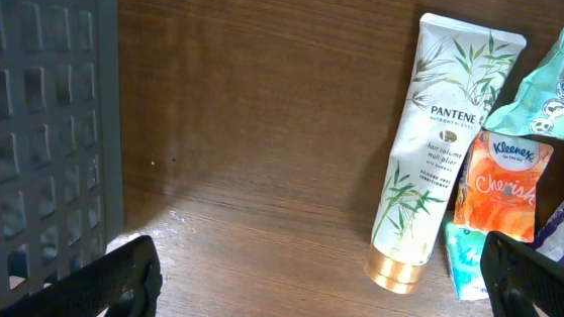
Judging by the camera image, is 'the gripper is not to the right of the orange tissue pack' false or true? true
Counting pixel rows from the top of the image, which of the orange tissue pack or the Pantene tube has the lower row index? the Pantene tube
If a waterline drawn on the image rose steadily from its bottom edge, which of the Pantene tube or the orange tissue pack would it reach last? the Pantene tube
As the camera sees it, are both 'the gripper isn't right of the Pantene tube' and 'the Pantene tube isn't left of the gripper' true? yes
